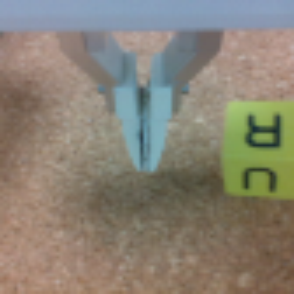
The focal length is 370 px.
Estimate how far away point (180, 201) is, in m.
0.195
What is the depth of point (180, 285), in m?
0.169
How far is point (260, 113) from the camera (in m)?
0.172
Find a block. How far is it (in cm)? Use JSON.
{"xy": [257, 152], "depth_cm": 16.4}
